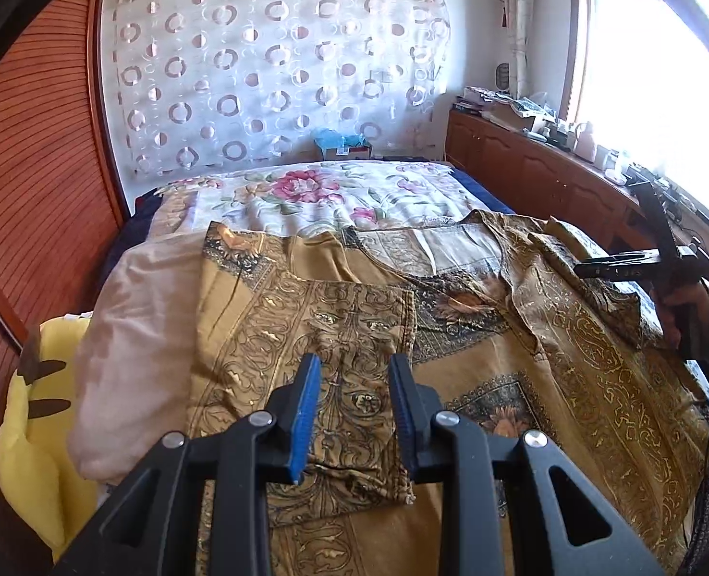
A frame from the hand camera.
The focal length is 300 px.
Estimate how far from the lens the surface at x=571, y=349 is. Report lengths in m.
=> 0.218 m.
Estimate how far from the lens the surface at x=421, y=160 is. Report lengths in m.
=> 2.006 m.
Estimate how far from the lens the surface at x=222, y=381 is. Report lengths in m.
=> 0.155 m.
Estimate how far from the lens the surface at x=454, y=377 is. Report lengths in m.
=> 0.200 m.
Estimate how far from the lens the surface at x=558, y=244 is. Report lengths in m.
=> 0.336 m.
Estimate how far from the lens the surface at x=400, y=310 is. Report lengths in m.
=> 0.247 m.
